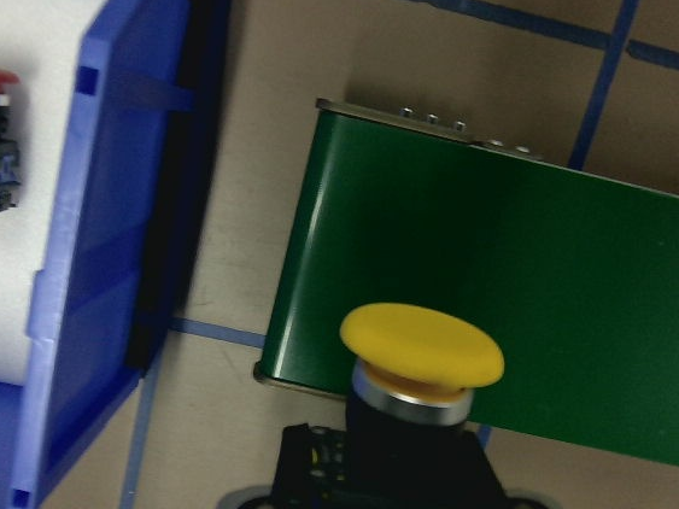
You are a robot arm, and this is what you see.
Give me the range from the camera to the yellow cap seen at (421, 345). Use mm.
=> 151 mm.
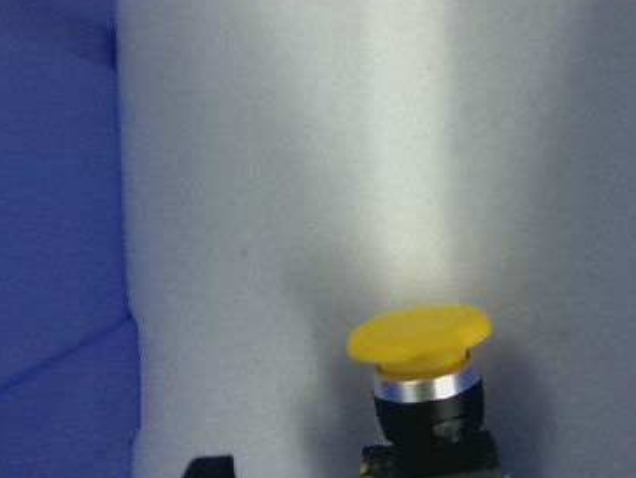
Give me the range from the camera to the white foam seen at (417, 55). Use mm.
=> 233 mm.
